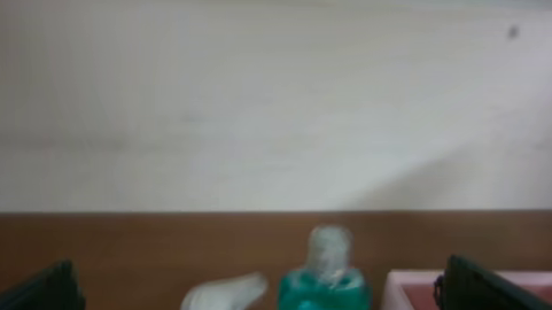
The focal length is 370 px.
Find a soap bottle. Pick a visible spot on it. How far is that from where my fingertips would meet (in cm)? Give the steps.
Where the fingertips would meet: at (259, 278), depth ≈ 9.5 cm
Soap bottle: at (325, 292), depth ≈ 29.4 cm
Forward = object depth - fingertip depth = 29.4 - 9.5 = 19.9 cm
Right of the fingertips ≈ 5.0 cm
Down from the fingertips ≈ 8.2 cm
Straight-line distance = √(forward² + right² + down²) = √(19.9² + 5.0² + 8.2²) = 22.1 cm
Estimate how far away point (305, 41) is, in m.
0.58
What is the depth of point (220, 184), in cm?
64.5
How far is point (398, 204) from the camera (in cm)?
69.3
